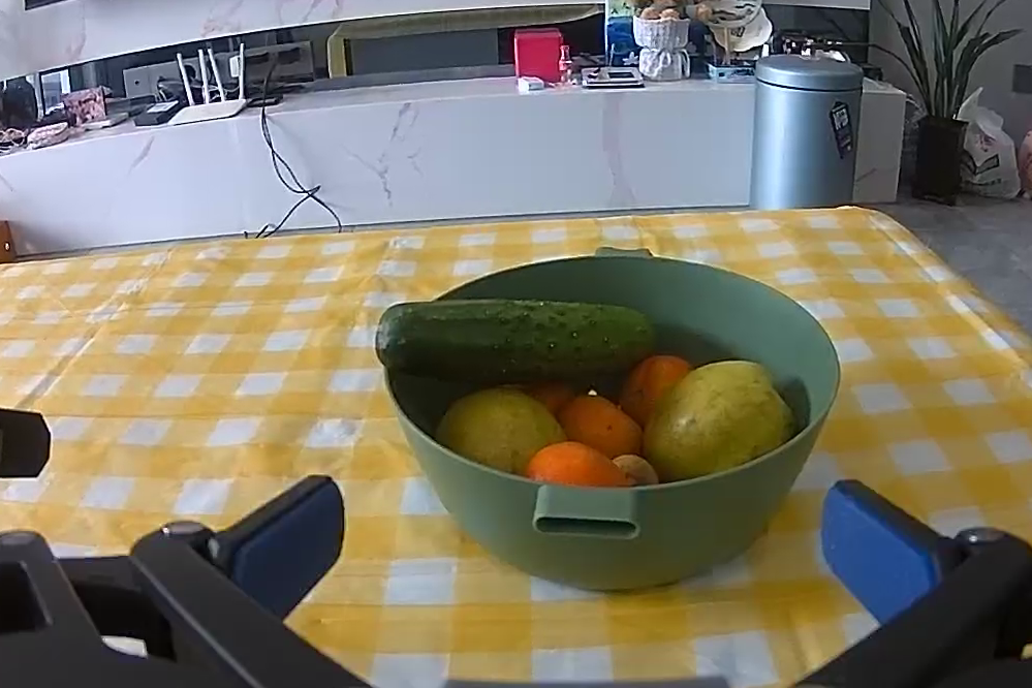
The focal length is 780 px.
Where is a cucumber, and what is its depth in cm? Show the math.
Pixel: (439, 339)
Endpoints: (514, 300), (514, 381)
Apparent size = 381 - 300 = 81 px
True size ≈ 3.6 cm
Distance from the camera = focal length · true size / apparent size = 780 · 3.6 / 81 = 34.7 cm
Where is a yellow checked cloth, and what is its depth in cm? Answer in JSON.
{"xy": [197, 377], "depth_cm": 47.2}
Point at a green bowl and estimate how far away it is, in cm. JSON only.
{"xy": [571, 535], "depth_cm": 24.3}
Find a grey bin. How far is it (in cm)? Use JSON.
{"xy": [806, 101], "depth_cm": 159.3}
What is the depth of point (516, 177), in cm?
188.0
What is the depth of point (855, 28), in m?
2.025
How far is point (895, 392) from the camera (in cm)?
43.6
